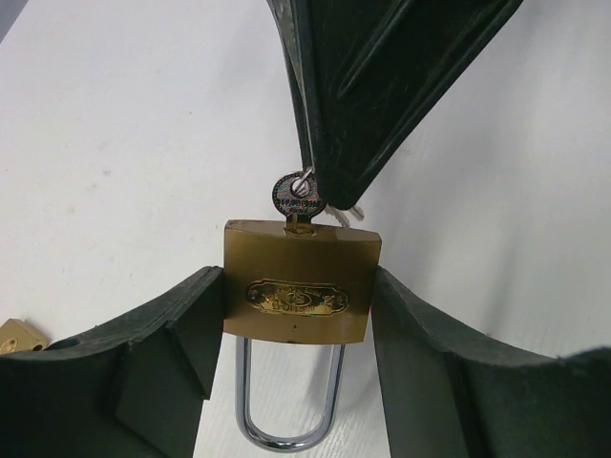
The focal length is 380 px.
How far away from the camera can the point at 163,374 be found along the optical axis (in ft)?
0.275

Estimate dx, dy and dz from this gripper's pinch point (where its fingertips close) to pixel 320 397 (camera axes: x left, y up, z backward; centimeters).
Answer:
(-1.4, -8.5, -8.1)

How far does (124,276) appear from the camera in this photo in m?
0.298

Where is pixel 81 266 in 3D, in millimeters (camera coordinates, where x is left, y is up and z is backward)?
(185, -29, -313)

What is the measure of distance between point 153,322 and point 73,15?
0.490m

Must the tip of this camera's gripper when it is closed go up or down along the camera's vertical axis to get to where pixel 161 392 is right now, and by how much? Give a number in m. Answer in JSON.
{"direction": "down", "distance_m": 0.020}

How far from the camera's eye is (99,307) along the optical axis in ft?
0.971

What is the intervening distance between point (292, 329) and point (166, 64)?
0.319 metres

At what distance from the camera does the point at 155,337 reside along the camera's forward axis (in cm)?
8.2

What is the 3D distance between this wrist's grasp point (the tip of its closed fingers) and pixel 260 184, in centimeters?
14.9

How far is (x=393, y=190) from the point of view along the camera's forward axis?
25.5 cm

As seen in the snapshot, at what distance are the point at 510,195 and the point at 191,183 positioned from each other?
0.232m

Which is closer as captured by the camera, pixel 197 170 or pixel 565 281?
pixel 565 281

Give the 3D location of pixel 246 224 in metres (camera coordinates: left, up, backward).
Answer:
(0.022, 0.003, -0.141)

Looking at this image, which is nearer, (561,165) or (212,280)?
(212,280)

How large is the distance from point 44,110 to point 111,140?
0.109 metres

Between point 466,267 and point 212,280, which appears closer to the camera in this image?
point 212,280

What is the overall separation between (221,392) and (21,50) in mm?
458

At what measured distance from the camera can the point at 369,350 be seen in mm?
230

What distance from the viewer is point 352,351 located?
0.763 ft

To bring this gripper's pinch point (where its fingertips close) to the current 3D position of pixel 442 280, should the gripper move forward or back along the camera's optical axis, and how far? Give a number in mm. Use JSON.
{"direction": "forward", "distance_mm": 80}

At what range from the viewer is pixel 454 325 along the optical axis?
8.8cm

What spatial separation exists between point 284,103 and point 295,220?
0.616ft

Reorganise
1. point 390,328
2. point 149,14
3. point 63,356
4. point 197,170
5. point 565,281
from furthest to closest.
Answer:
point 149,14, point 197,170, point 565,281, point 390,328, point 63,356

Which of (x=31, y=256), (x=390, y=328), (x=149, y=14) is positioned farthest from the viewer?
(x=149, y=14)

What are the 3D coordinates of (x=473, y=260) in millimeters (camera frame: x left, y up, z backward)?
(-103, -18, -228)

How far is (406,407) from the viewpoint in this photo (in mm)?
86
